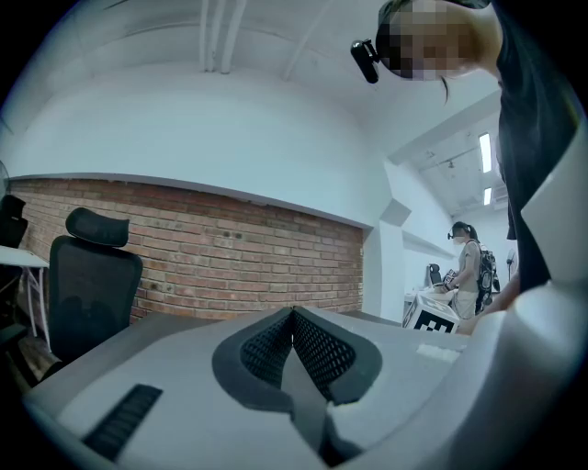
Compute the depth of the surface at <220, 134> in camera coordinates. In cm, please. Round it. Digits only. 73
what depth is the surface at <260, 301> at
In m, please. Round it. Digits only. 0.79
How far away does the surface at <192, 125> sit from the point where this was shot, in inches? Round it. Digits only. 26
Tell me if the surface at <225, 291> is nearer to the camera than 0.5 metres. No
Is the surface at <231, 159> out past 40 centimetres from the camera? Yes
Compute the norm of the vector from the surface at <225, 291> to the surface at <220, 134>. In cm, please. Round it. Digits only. 100
